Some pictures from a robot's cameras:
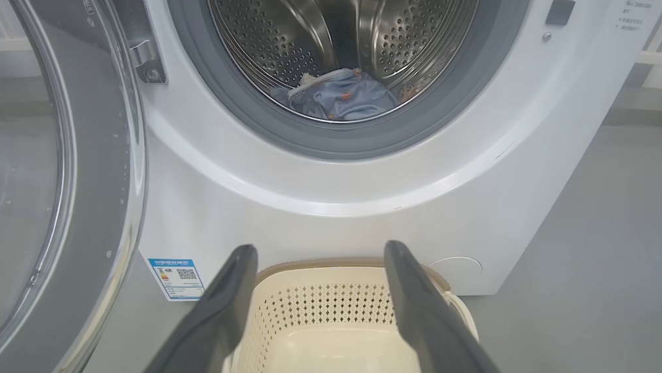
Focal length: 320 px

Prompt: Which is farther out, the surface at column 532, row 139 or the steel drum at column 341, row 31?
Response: steel drum at column 341, row 31

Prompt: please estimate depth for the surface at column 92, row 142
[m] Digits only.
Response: 0.19

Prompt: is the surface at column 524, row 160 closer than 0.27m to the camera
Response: Nope

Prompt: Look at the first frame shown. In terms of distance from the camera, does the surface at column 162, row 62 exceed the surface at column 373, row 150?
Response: Nope

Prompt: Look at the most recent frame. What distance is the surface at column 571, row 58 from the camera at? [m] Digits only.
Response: 0.30

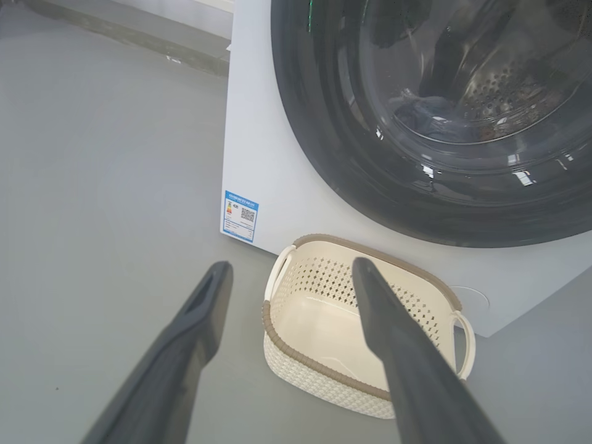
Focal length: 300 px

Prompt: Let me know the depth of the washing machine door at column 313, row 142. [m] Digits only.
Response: 0.37

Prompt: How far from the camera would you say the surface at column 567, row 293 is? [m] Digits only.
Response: 0.71

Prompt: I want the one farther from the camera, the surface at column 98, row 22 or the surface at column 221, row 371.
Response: surface at column 98, row 22

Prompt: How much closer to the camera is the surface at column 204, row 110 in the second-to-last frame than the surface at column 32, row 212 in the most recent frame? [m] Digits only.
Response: 0.22

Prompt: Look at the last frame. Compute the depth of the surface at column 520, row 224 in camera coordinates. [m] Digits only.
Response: 0.34

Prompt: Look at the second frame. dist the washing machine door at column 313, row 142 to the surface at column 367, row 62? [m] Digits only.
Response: 0.11

